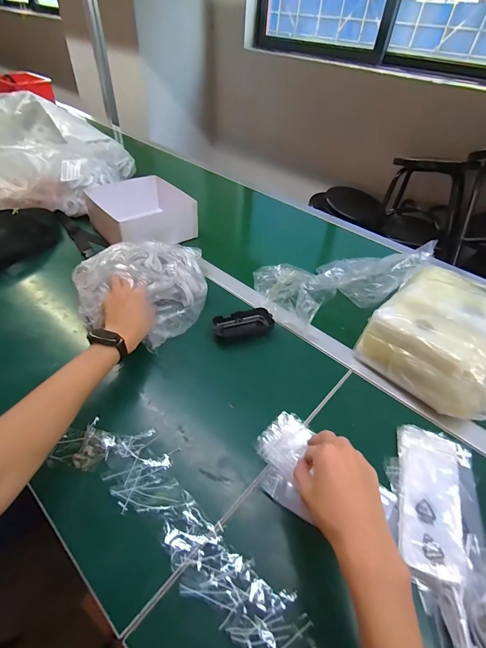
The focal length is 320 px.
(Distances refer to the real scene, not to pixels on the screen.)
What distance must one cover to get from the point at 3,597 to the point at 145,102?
2.18 m

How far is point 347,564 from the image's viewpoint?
274 mm

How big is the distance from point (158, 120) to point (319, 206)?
3.618 ft

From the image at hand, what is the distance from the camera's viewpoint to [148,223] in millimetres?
727

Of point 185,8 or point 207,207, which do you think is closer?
point 185,8

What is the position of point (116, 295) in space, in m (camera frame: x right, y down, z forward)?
(-0.208, -0.047, 0.525)

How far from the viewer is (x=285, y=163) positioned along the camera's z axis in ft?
7.26

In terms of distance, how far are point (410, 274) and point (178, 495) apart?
531mm

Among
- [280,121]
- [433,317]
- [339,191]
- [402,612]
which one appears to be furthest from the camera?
[280,121]

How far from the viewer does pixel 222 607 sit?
0.32m

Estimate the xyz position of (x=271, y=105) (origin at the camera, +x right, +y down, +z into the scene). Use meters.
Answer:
(0.178, -1.377, 2.019)

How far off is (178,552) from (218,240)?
2403 millimetres

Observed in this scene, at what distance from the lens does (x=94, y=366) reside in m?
0.43

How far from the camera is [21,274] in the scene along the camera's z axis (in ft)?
2.31

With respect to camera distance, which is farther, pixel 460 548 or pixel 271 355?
pixel 271 355

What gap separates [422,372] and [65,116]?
4.278 ft

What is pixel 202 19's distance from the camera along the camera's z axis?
5.749ft

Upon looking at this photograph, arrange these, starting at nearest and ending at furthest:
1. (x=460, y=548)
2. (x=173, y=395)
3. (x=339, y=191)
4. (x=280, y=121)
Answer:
(x=460, y=548)
(x=173, y=395)
(x=339, y=191)
(x=280, y=121)

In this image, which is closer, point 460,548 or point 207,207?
point 460,548

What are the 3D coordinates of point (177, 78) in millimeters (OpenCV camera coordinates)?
(-368, -1388, 1812)

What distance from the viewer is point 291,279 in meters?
0.61

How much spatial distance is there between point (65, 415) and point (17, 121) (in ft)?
3.96

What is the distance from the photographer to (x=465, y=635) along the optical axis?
0.989ft
